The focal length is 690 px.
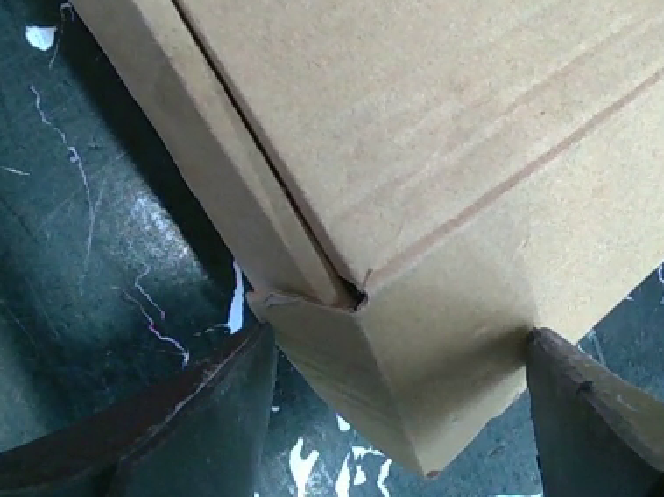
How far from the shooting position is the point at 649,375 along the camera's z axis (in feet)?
0.73

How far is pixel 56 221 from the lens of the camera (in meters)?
0.16

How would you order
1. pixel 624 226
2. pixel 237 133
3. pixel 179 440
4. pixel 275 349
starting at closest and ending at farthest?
pixel 179 440, pixel 237 133, pixel 624 226, pixel 275 349

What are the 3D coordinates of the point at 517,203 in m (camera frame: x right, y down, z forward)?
(0.036, -0.009, 0.130)

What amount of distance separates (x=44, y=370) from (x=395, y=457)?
3.10 inches

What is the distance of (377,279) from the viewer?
0.12m

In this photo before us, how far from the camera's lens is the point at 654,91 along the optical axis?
14.1cm

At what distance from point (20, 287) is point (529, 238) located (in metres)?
0.11

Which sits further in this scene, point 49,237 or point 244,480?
point 49,237

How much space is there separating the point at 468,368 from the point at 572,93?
5.9 cm

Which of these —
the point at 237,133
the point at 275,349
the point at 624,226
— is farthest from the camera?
the point at 275,349

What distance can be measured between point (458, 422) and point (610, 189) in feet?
0.20

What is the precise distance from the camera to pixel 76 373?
0.518 feet

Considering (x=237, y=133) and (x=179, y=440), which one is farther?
(x=237, y=133)

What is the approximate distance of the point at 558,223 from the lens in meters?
0.14

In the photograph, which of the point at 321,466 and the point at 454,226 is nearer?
the point at 454,226

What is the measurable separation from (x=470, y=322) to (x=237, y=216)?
1.94 inches

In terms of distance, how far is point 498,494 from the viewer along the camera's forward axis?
20.1 centimetres

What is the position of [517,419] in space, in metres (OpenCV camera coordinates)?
(0.057, 0.052, 0.203)

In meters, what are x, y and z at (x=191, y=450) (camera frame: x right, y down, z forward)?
(-0.020, 0.028, 0.098)

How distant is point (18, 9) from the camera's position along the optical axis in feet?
0.50

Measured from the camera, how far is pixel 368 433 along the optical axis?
14.9cm
